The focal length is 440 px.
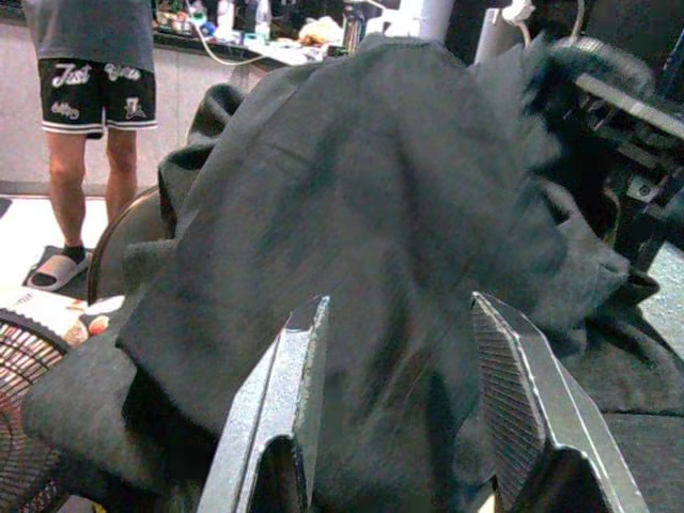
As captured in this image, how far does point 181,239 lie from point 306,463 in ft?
0.331

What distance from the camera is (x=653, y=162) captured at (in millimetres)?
177

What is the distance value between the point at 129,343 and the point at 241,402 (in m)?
0.077

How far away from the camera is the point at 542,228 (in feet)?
0.533

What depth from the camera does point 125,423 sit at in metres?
0.150

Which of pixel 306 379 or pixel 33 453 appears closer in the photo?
pixel 306 379

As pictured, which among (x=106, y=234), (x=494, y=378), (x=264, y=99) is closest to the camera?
(x=494, y=378)

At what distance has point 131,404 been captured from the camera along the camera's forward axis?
15.0cm

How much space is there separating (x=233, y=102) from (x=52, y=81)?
3.665 feet

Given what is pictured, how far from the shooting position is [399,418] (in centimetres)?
13.3

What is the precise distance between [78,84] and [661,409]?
130.8 centimetres

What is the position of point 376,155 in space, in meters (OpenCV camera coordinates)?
(0.011, -0.039, 0.169)

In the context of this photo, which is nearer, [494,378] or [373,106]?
[494,378]

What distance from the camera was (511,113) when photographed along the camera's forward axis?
184mm

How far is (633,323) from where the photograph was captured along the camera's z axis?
194 mm

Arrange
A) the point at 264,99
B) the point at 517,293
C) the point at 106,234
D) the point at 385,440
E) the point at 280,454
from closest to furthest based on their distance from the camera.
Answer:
the point at 280,454, the point at 385,440, the point at 517,293, the point at 264,99, the point at 106,234

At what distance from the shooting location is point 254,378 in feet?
0.263

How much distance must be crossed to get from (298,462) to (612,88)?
0.191 metres

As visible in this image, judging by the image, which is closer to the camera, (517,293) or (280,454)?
(280,454)

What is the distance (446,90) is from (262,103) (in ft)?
0.258

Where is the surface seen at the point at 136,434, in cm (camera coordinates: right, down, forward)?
(-7.3, 6.2, 14.9)

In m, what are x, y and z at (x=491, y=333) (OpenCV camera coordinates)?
(0.032, 0.018, 0.098)

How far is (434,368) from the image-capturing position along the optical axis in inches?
5.56
